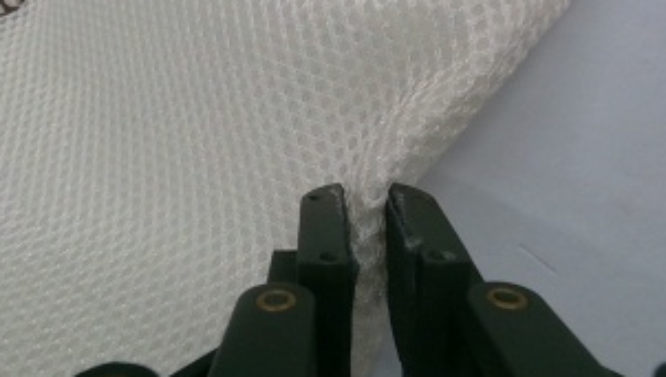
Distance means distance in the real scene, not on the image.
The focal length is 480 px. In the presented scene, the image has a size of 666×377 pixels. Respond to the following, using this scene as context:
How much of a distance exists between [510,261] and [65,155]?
5.30 inches

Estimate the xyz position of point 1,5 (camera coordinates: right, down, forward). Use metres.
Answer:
(-0.122, -0.067, 0.178)

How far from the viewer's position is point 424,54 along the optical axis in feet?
0.38

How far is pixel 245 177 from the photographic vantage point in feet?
0.41

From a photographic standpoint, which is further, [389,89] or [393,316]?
[389,89]

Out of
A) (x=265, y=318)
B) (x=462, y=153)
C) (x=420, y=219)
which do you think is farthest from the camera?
(x=462, y=153)

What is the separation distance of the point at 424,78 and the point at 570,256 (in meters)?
0.06

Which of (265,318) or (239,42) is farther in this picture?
(239,42)

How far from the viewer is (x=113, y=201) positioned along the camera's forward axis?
0.14 m

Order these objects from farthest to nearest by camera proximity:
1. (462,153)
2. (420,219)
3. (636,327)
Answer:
(462,153) → (636,327) → (420,219)

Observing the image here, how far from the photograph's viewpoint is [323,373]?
7.7 centimetres

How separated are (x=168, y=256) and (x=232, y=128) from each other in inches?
1.51

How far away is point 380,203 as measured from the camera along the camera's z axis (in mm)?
99

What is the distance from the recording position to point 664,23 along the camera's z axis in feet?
0.45

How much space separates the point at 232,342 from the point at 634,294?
0.317ft

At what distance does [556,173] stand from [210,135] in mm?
94

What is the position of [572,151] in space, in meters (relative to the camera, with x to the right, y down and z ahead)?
(0.064, -0.010, 0.127)

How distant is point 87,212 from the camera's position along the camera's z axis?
0.14 meters

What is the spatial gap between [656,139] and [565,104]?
2.4 centimetres

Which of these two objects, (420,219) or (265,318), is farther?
(420,219)

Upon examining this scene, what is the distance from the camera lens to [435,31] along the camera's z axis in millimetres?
113

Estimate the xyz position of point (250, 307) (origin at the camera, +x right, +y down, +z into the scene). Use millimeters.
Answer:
(-12, 17, 68)

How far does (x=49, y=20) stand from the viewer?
0.17 metres
